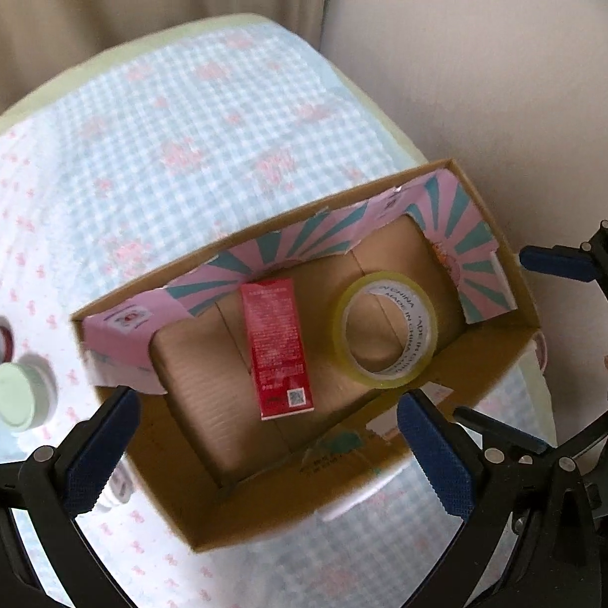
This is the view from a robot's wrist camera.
Input: How far does the red box located at <268, 303> extend at its longest?
(a) 0.101 metres
(b) 0.066 metres
(c) 0.043 metres
Output: a
Input: Ignore everything else; how wide is the red box located at <268, 303>?
(a) 0.064 metres
(b) 0.038 metres
(c) 0.023 metres
(d) 0.013 metres
Output: b
